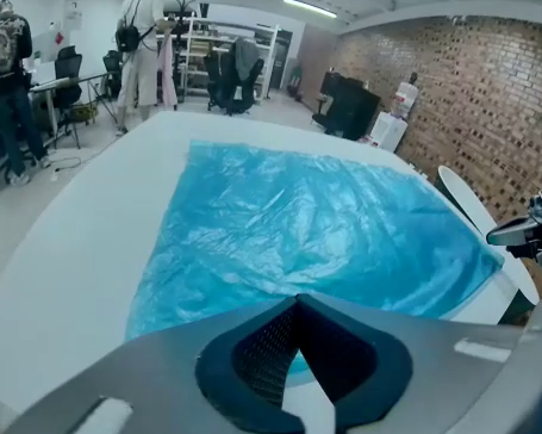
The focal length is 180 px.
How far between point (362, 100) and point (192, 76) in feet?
12.586

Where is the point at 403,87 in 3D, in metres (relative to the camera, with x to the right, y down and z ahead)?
(1.526, -1.496, 1.450)

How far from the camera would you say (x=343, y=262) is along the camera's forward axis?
168 millimetres

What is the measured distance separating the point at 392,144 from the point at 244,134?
89.61 inches

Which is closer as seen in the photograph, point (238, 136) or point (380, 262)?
point (380, 262)

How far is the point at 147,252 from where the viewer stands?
5.88 inches

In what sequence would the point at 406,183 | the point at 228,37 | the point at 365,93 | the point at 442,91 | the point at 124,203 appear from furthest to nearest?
the point at 228,37, the point at 365,93, the point at 442,91, the point at 406,183, the point at 124,203

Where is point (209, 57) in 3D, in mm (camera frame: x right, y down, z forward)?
(-1086, -2563, 2245)

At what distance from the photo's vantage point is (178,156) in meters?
0.269

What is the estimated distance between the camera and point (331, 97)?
2652 millimetres

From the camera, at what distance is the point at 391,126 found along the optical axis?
5.547 feet

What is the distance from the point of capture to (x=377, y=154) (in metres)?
0.504

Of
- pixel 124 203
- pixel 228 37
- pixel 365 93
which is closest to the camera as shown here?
pixel 124 203

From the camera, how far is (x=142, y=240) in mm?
155

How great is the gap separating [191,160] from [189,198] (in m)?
0.093

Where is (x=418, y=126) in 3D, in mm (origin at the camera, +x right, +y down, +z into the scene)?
(1763, -1058, 1576)

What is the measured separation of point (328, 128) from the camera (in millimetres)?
2237

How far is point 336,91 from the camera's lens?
7.491 ft

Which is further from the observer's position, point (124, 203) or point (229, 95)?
point (229, 95)

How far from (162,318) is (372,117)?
320.7 centimetres

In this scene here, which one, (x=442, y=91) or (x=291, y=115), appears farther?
(x=291, y=115)

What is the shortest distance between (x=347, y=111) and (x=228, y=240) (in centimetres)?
278.0

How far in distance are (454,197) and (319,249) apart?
130.0 cm
